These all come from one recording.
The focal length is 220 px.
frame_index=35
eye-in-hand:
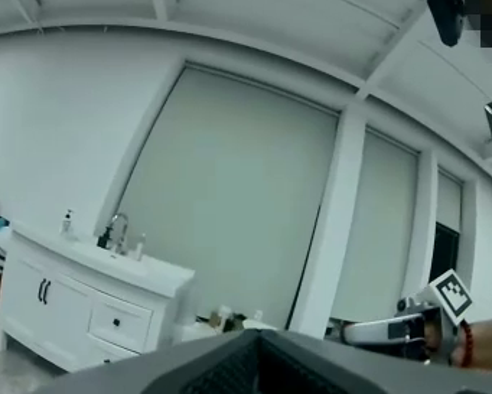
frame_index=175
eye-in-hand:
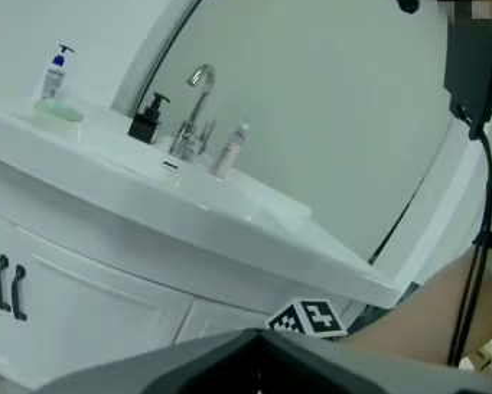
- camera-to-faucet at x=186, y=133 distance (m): 0.61
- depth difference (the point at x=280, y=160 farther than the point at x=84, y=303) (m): 0.71
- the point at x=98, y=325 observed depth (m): 0.29
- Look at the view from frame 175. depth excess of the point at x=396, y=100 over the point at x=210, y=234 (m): 0.75
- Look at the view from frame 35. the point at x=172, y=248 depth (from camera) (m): 1.58
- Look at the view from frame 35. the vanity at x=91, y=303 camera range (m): 0.84
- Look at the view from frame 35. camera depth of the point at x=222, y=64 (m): 1.92
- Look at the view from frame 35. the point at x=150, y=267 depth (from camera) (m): 1.27
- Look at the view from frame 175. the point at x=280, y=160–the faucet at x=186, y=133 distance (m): 0.50
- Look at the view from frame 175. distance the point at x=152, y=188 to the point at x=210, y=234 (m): 0.08
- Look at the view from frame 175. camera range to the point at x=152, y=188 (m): 0.22
